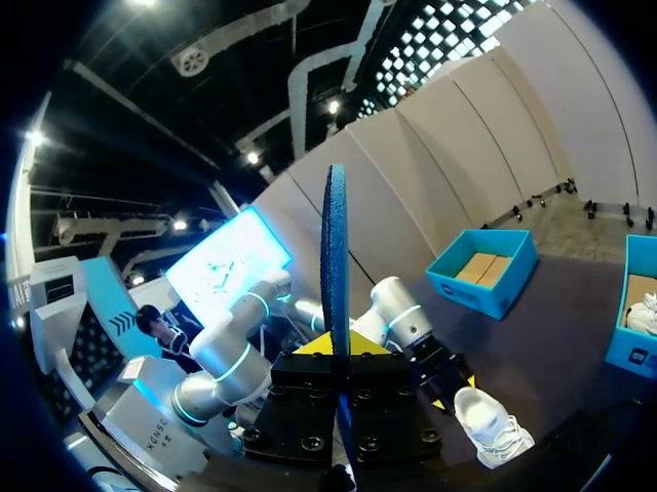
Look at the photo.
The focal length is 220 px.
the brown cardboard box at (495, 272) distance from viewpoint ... 718 mm.
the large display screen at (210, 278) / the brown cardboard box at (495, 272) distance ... 1963 mm.
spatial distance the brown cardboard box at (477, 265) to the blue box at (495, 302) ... 354 mm.
